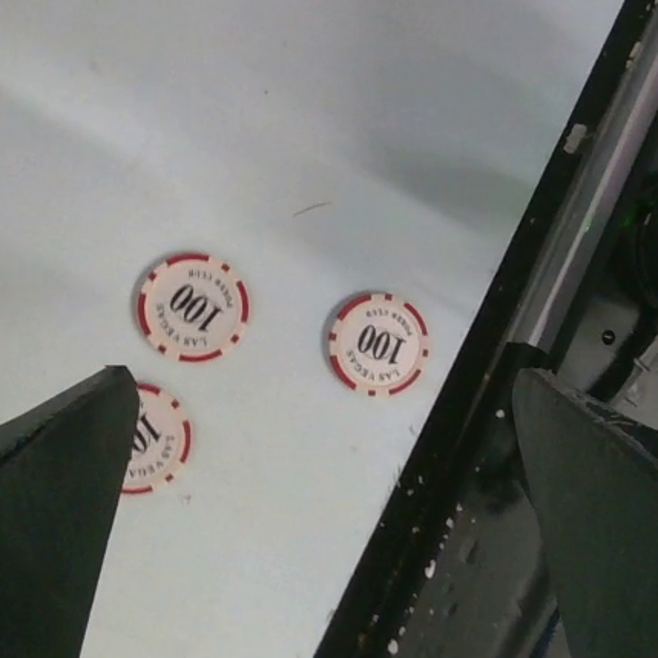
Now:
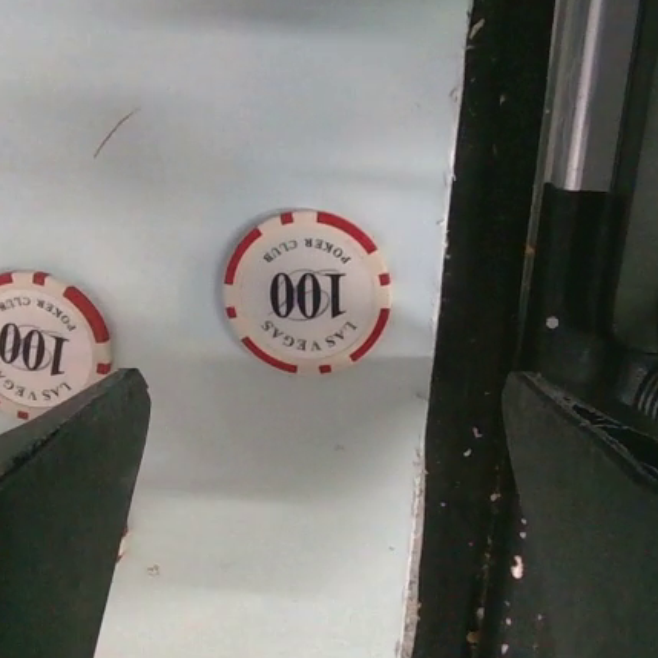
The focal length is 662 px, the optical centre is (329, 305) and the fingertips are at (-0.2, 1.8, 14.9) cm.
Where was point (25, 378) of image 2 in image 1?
[178, 324]
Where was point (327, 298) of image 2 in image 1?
[391, 350]
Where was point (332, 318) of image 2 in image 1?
[388, 363]
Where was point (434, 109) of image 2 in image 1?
[479, 274]
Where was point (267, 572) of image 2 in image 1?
[265, 526]
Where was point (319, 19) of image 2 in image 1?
[440, 206]
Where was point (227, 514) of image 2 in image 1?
[261, 471]
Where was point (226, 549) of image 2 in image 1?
[246, 498]
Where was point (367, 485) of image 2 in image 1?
[358, 482]
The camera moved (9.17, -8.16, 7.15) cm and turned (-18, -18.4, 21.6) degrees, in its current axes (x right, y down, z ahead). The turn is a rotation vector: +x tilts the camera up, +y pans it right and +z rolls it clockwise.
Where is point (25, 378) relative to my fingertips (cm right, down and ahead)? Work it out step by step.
Same point in image 1: (178, 324)
Lens distortion: small
Corrected for the turn = (178, 324) rotated by (18, 18.4, -21.6) degrees = (367, 131)
Disparity in x = 367 - 25 = 342 px
Pixels from centre = 367 - 329 = 38 px
Depth = (focal length · move right - pixels from centre · move ahead) / disparity = (662 · 9.17 - 38 · 7.15) / 342 = (6070.54 - 271.7) / 342 = 5798.84 / 342 = 17.0 cm
Right of the camera = (x - centre x) · depth / focal length = (25 - 329) · 17.0 / 662 = -7.8 cm
Down from the camera = (y - centre y) · depth / focal length = (378 - 305) · 17.0 / 662 = 1.9 cm
From the fingertips = (right, down, depth) - fingertips = (-7.8, 1.9, 17.0) - (-0.2, 1.8, 14.9) = (-7.6, 0.1, 2.1) cm
Between the fingers? no
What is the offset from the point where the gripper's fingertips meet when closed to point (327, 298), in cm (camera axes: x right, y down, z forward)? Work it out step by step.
Same point in image 1: (391, 350)
Lens distortion: small
Corrected for the turn = (391, 350) rotated by (18, 18.4, -21.6) degrees = (595, 62)
Disparity in x = 595 - 327 = 268 px
Pixels from centre = 595 - 329 = 266 px
Depth = (focal length · move right - pixels from centre · move ahead) / disparity = (662 · 9.17 - 266 · 7.15) / 268 = (6070.54 - 1901.9) / 268 = 4168.64 / 268 = 15.6 cm
Right of the camera = (x - centre x) · depth / focal length = (327 - 329) · 15.6 / 662 = 0.0 cm
Down from the camera = (y - centre y) · depth / focal length = (298 - 305) · 15.6 / 662 = -0.2 cm
From the fingertips = (right, down, depth) - fingertips = (0.0, -0.2, 15.6) - (-0.2, 1.8, 14.9) = (0.2, -2.0, 0.7) cm
Between the fingers? no
